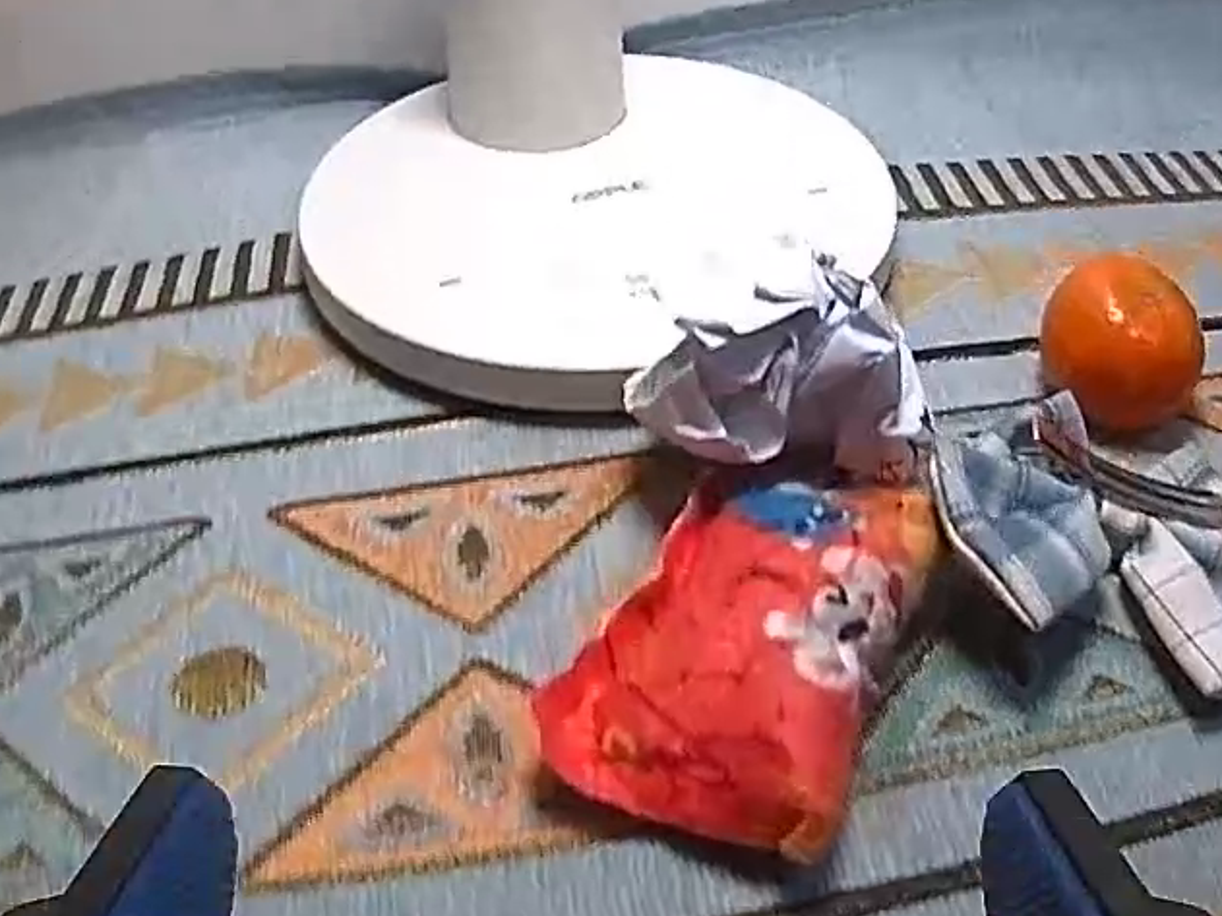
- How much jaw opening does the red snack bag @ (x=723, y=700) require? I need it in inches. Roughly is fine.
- Something like 2in.
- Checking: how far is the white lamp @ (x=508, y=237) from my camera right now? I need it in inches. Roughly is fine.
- The depth is 12in.
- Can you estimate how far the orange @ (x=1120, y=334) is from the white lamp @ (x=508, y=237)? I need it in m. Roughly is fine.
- About 0.15m.
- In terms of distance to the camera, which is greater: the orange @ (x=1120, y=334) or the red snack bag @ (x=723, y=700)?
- My answer is the orange.
